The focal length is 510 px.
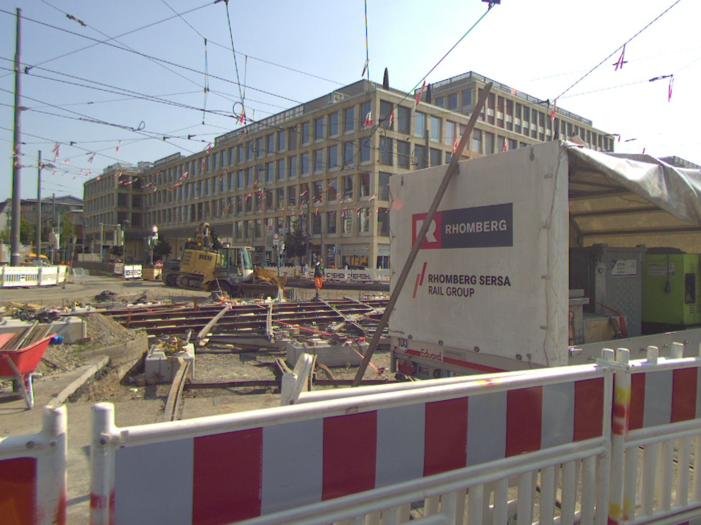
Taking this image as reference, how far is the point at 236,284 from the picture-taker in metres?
26.8

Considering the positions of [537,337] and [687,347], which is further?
[687,347]

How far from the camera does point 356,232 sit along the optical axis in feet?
187

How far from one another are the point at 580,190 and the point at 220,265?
874 inches

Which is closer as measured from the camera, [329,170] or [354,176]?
[354,176]

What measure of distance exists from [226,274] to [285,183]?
41205 millimetres

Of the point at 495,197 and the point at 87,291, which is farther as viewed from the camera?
the point at 87,291

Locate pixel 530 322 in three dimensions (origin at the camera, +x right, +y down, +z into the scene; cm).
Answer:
(142, 45, 413)

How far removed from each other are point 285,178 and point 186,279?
38107 mm

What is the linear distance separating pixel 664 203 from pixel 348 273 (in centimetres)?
3645

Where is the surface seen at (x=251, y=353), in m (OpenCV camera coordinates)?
(-2.20, 1.95, 11.33)

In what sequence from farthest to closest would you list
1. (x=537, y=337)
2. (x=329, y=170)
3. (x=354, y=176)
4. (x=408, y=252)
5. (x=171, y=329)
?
(x=329, y=170), (x=354, y=176), (x=171, y=329), (x=408, y=252), (x=537, y=337)

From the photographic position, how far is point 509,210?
4.30 metres

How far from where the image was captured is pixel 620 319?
5284 mm

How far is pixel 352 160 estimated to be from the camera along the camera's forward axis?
186ft

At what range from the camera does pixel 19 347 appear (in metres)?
4.86

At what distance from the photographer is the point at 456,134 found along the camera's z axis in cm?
492

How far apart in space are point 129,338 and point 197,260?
891 inches

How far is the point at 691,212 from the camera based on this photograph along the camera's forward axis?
537 cm

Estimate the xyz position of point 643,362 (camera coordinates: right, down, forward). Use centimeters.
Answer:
(266, 87, 480)

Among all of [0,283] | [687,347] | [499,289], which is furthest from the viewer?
[0,283]

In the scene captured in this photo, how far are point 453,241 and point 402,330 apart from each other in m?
1.14

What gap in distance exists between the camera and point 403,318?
5399mm
